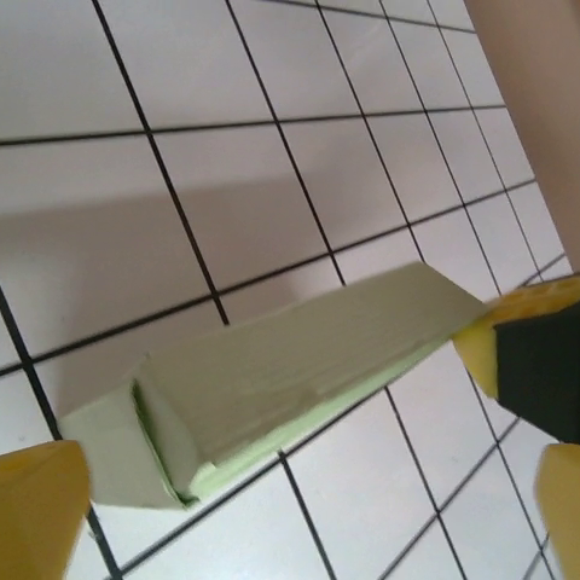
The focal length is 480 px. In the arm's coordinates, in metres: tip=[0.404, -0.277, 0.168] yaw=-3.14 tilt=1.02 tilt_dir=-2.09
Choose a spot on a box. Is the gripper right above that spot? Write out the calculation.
Box: at (284, 369)
Spot straight below the gripper: (221, 468)
Gap right in the picture ~ 0.023 m
Gap up in the picture ~ 0.030 m
Picture right, in the arm's axes = (cos(yaw), sin(yaw)) = (cos(-3.14), sin(-3.14)) = (-1.000, -0.002)
Picture up, in the arm's axes = (-sin(yaw), cos(yaw)) = (0.002, -1.000)
Move = gap right * picture right + gap up * picture up = 0.023 * (-1.000, -0.002) + 0.030 * (0.002, -1.000) = (-0.023, -0.030) m
New position = tip + move = (0.404, -0.277) + (-0.023, -0.030) = (0.381, -0.307) m
Length of the move = sqrt((-0.023)**2 + (-0.030)**2) = 0.038 m
Lined up (within 0.02 m)? 0.038 >= 0.02, so no
